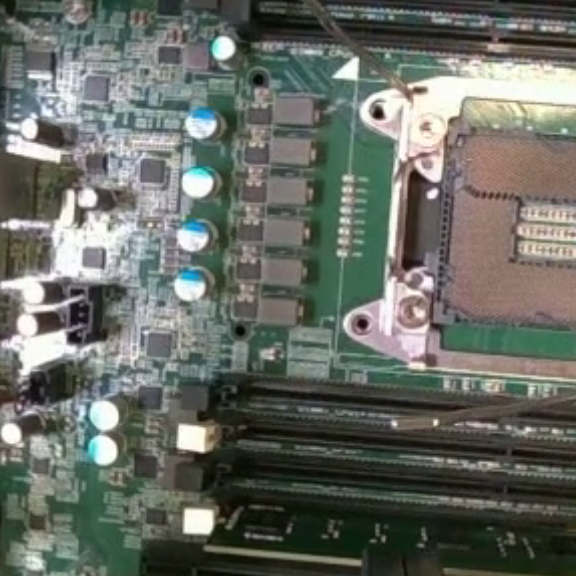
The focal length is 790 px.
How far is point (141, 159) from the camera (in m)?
0.21
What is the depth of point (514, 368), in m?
0.21
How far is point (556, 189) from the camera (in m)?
0.20
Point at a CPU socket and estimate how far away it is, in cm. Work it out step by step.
Position in the image: (568, 213)
Edges: (548, 376), (570, 83)
Apparent size = sqrt((570 - 548)^2 + (376 - 83)^2) = 294 px
True size ≈ 7.6 cm
Depth = focal length * true size / apparent size = 790 * 7.6 / 294 = 20.4 cm
